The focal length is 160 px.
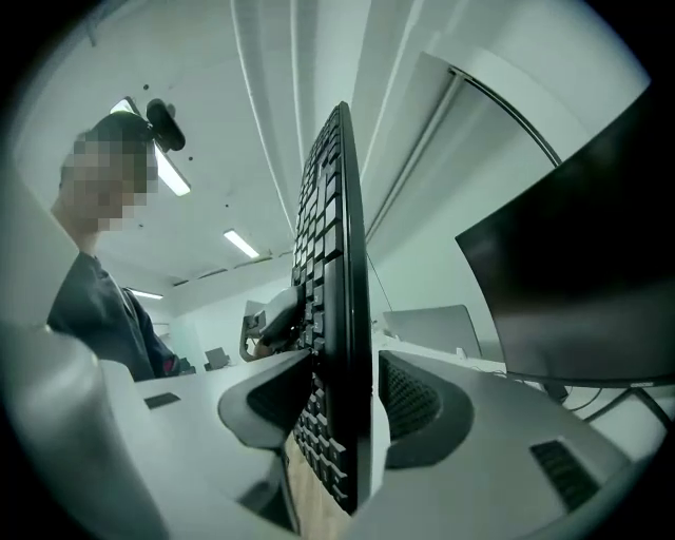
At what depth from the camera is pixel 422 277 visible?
1058 millimetres

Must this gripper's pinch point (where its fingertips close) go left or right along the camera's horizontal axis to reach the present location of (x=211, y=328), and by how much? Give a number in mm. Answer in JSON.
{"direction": "left", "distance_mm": 2448}

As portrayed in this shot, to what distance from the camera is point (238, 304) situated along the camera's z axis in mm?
2788

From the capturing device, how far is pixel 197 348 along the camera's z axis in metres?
2.31

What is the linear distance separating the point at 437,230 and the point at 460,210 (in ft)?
0.66

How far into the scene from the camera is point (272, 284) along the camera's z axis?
10.145 ft

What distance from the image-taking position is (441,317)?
65.9cm

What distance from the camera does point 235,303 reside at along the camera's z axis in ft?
9.10

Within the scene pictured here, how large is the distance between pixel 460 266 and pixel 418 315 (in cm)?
36.3

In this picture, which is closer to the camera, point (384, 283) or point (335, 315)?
point (335, 315)

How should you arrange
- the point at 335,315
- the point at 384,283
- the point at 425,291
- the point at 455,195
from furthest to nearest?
the point at 384,283, the point at 425,291, the point at 455,195, the point at 335,315

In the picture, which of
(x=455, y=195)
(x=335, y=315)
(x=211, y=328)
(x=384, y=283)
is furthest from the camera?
(x=211, y=328)

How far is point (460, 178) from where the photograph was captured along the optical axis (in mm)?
584

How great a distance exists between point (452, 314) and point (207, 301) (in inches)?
145.80

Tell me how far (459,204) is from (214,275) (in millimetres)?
3782

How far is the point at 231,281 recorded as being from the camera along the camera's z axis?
2850 mm

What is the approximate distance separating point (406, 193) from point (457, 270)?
0.62 metres

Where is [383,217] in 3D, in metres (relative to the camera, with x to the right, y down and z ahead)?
(0.410, -0.490, 1.391)

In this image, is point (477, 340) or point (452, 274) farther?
point (452, 274)

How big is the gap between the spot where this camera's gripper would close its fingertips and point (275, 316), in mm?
74

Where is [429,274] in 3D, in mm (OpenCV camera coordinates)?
(605, 24, 973)

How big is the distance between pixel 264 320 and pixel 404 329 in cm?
110.1

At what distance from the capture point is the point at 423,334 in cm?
82.8

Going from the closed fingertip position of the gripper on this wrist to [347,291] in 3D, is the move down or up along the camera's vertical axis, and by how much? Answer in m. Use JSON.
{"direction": "up", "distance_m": 0.041}

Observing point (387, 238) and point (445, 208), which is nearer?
point (445, 208)

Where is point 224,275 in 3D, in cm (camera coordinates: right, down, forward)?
(-231.9, 9.4, 282.2)

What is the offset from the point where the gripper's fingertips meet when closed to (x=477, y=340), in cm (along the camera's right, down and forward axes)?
(52.6, 20.5, 35.0)
